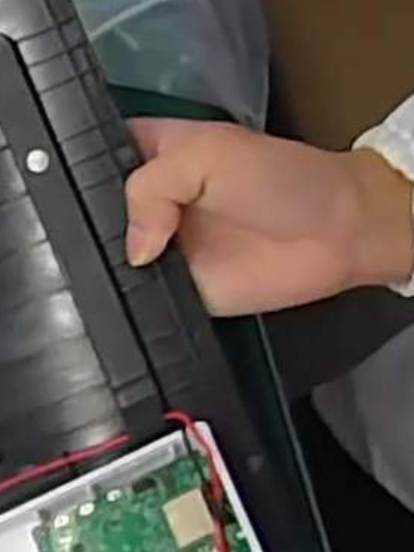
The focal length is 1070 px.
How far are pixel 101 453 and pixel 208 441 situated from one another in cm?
4.1

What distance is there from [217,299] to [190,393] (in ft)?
0.12

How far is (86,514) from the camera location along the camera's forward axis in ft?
1.25

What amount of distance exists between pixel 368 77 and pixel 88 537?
1.957ft

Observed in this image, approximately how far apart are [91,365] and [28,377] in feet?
0.07

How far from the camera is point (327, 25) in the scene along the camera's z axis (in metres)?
0.90

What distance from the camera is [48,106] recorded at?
39.8 centimetres

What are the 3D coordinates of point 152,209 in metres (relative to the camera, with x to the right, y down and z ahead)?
(-0.019, -0.024, 0.383)

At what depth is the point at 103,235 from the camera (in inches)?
15.87

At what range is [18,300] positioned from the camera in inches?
15.69

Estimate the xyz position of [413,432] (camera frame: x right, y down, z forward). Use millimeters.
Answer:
(118, 89, 619)

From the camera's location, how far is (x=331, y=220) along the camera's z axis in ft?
1.29

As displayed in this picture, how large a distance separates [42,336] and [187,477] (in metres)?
0.07

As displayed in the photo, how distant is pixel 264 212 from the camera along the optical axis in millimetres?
390

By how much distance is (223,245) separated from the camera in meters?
0.40

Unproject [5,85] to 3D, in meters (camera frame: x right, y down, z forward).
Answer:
(-0.074, -0.070, 0.394)

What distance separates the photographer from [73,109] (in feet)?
1.31

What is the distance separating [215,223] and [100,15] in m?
0.14
